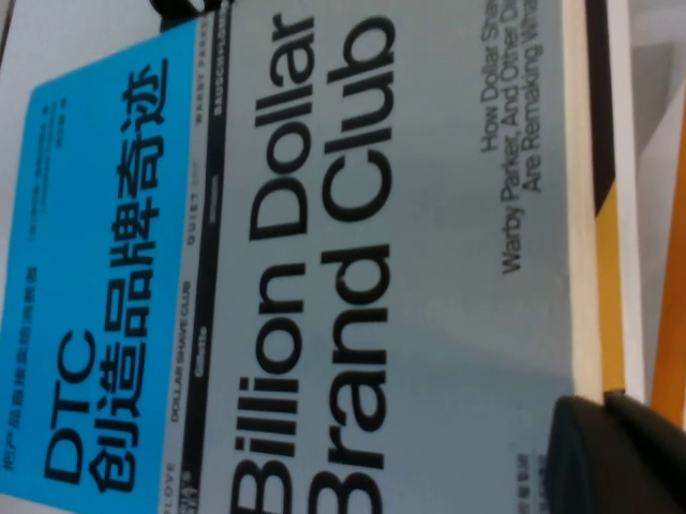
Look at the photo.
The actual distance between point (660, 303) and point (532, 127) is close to 6 centimeters.
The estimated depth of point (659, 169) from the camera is 18 centimeters.
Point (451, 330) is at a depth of 14 centimeters.
